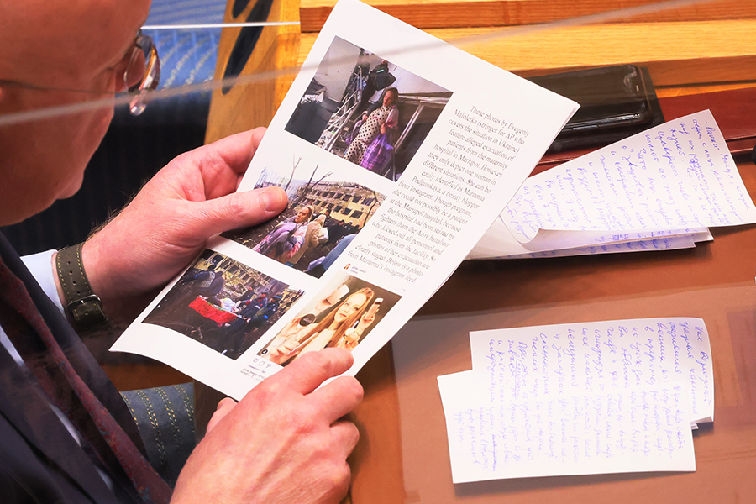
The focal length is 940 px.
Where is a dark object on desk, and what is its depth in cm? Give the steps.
Position in the image: (604, 103)
Edge pixels: (532, 81), (656, 100)
Apparent size = √((656 − 532)² + (100 − 81)²) = 125 px
Real size ≈ 10.8 cm
Distance = focal length × real size ÷ apparent size = 940 × 10.8 ÷ 125 = 81.2 cm
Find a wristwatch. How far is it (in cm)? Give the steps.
Position in the image: (78, 290)
Edge pixels: (64, 249), (91, 327)
Apparent size = √((91 − 64)² + (327 − 249)²) = 83 px
Real size ≈ 6.3 cm
Distance = focal length × real size ÷ apparent size = 940 × 6.3 ÷ 83 = 71.3 cm
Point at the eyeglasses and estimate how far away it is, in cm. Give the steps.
Position in the image: (142, 72)
Edge pixels: (136, 115), (146, 35)
Apparent size = √((146 − 136)² + (115 − 35)²) = 81 px
Real size ≈ 4.9 cm
Distance = focal length × real size ÷ apparent size = 940 × 4.9 ÷ 81 = 56.9 cm
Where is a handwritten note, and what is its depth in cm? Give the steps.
Position in the image: (567, 433)
Edge pixels: (448, 435), (690, 433)
Apparent size = √((690 − 448)² + (435 − 433)²) = 242 px
Real size ≈ 16.8 cm
Distance = focal length × real size ÷ apparent size = 940 × 16.8 ÷ 242 = 65.3 cm
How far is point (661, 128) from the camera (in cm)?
80.8
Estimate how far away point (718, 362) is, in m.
0.689
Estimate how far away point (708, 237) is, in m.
0.761
